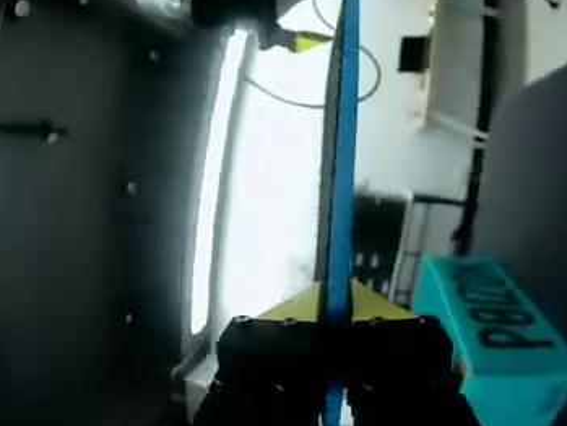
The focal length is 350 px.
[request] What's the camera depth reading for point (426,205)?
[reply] Around 2.94 m.
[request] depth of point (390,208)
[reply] Around 2.66 m.
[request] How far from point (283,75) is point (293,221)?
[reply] Around 1.43 m.
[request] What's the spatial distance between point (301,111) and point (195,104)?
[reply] Around 1.02 m.
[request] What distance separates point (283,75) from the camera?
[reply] Around 3.14 m.
